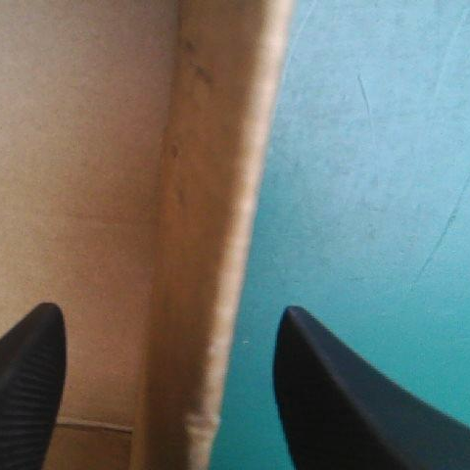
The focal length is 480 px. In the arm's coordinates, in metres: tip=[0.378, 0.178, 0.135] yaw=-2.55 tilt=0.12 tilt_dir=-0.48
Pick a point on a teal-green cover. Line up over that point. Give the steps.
Teal-green cover: pixel (372, 147)
Going straight down, the gripper lands at: (175, 284)
Gap right in the picture ~ 0.063 m
Gap up in the picture ~ 0.045 m
Picture right, in the arm's axes = (cos(yaw), sin(yaw)) = (cos(-2.55), sin(-2.55)) = (-0.830, -0.558)
Picture up, in the arm's axes = (-sin(yaw), cos(yaw)) = (0.558, -0.830)
Move = gap right * picture right + gap up * picture up = 0.063 * (-0.830, -0.558) + 0.045 * (0.558, -0.830) = (-0.027, -0.073) m
New position = tip + move = (0.378, 0.178) + (-0.027, -0.073) = (0.351, 0.105) m
Length of the move = sqrt((-0.027)**2 + (-0.073)**2) = 0.078 m
Already lined up (within 0.02 m)? 0.078 >= 0.02, so no
